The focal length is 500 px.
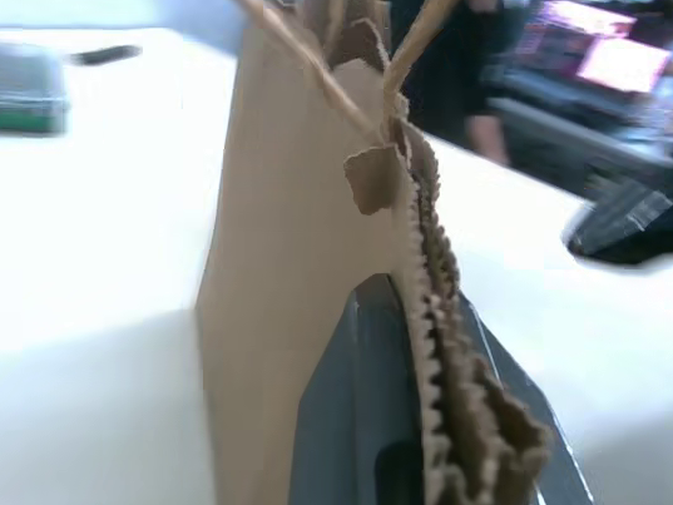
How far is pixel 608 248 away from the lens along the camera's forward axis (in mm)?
158

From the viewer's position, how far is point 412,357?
6.8 cm

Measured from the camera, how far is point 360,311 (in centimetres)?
7.3

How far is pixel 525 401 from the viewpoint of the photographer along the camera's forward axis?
66 millimetres

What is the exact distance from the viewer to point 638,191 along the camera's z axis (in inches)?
6.77

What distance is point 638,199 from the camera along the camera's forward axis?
6.60 inches

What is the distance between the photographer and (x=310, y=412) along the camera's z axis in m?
0.067

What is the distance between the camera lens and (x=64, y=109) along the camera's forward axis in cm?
46.3
